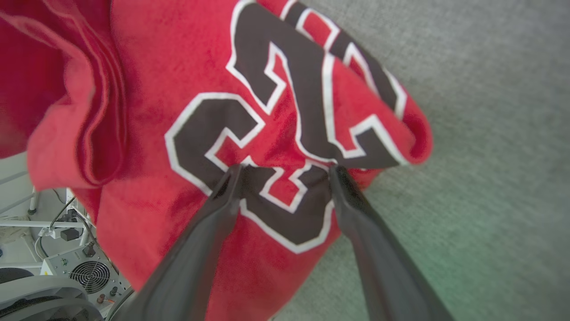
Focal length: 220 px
Input: What's the z-distance of the spot at pixel [482, 234] from the camera (cm)? No need to be exact. Answer in a sentence.
Output: It's roughly 6 cm from the lens.
Input: depth from camera for the spot at pixel [331, 273]
In cm, please. No need to be exact. Answer in a sentence.
Output: I'd estimate 8 cm.
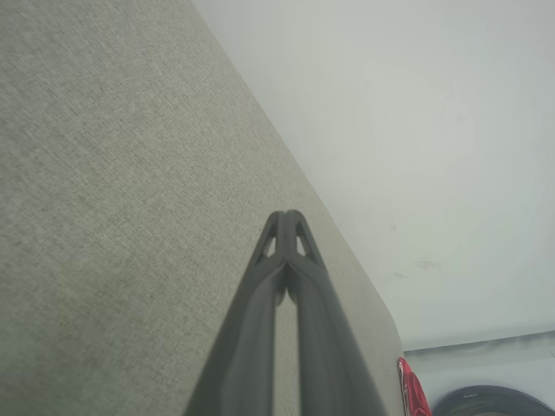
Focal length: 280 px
Input: What's the z-distance of the spot at pixel [393, 236] from the camera (cm)? No need to be exact. Answer in a sentence.
Output: It's roughly 78 cm from the lens.
Input: depth from camera for the spot at pixel [488, 292]
In cm, please. No need to be exact. Answer in a sentence.
Output: I'd estimate 85 cm.
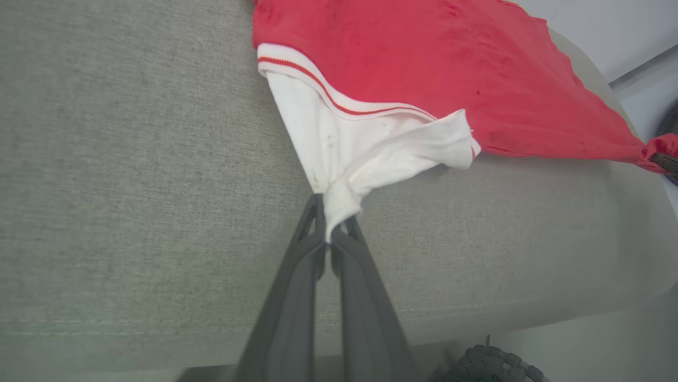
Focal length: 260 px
Input: What's the z-distance of the spot at pixel [520, 277] from the camera (cm)? No need to be exact. Answer in a sentence.
Output: It's roughly 22 cm from the lens.
Input: depth from camera for the spot at pixel [103, 271]
In cm, please. No need to be exact. Answer in a sentence.
Output: I'd estimate 12 cm.
